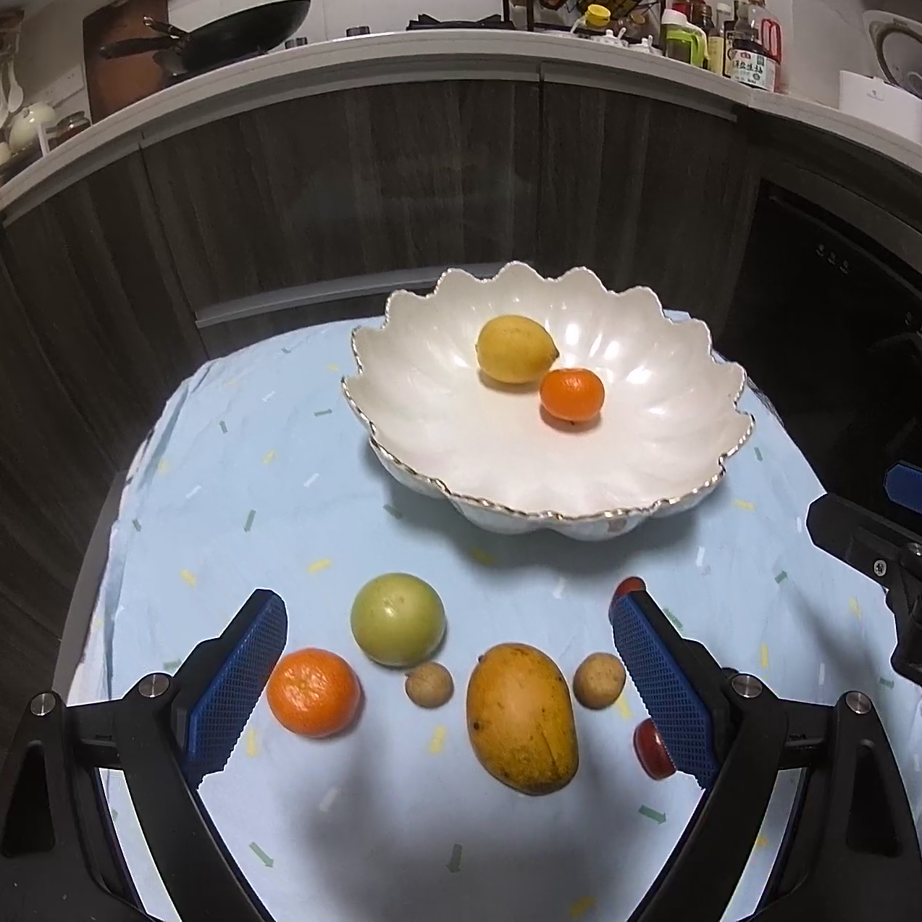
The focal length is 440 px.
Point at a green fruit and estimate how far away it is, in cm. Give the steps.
Position in the image: (397, 618)
Endpoints: (350, 621), (446, 621)
Apparent span = 446 - 350 = 96 px
Actual span: about 4.7 cm
Distance from the camera = focal length * actual span / apparent span = 440 * 4.7 / 96 = 21.5 cm
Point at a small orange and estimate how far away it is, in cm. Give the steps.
Position in the image: (571, 393)
Endpoints: (540, 389), (604, 401)
Apparent span = sqrt((604 - 540)^2 + (401 - 389)^2) = 65 px
Actual span: about 4.7 cm
Distance from the camera = focal length * actual span / apparent span = 440 * 4.7 / 65 = 31.8 cm
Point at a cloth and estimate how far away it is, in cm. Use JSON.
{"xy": [280, 487], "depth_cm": 29.9}
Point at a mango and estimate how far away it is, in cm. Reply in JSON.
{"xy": [521, 715], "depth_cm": 16.8}
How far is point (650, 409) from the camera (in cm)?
33.0
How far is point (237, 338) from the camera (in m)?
0.69
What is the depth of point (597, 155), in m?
0.52
